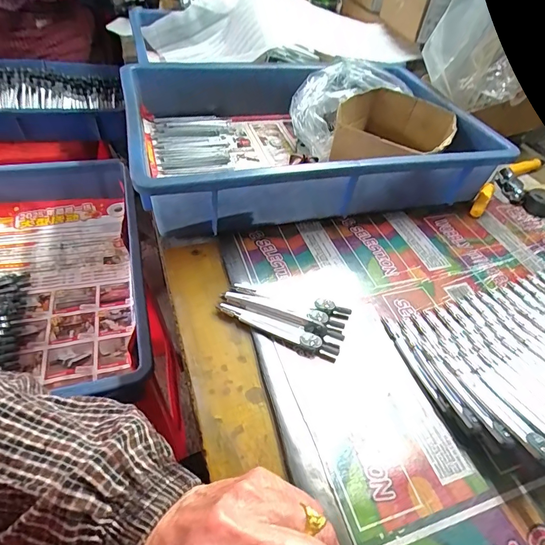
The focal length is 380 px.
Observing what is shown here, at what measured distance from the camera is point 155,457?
0.771 feet

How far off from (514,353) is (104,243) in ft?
1.848

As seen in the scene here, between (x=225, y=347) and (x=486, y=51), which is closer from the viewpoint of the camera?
(x=225, y=347)

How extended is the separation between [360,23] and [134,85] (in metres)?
0.617

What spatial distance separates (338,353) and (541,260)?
0.937ft

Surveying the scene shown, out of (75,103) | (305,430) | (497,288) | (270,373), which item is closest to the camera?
(305,430)

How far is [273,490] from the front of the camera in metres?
0.193

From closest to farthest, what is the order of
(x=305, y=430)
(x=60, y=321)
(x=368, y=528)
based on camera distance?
(x=368, y=528)
(x=305, y=430)
(x=60, y=321)

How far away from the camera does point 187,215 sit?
0.372 m

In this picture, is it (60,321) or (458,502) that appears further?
(60,321)

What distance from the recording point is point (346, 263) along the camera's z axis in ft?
1.309

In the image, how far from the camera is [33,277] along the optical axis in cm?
54.6

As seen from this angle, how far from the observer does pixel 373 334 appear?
34.0cm

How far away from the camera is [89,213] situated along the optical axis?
660 mm

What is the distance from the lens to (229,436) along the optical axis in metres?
0.266

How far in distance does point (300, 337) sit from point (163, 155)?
0.318 metres

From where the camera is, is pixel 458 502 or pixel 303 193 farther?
pixel 303 193

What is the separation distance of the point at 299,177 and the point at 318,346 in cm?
16.6

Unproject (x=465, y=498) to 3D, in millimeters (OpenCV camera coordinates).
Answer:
(128, 150, 253)

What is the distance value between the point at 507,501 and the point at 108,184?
26.87 inches

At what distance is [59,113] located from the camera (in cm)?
74.3

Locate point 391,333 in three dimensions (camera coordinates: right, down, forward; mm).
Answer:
(107, 54, 341)

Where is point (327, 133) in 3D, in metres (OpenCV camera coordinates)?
(0.076, -0.193, 0.530)
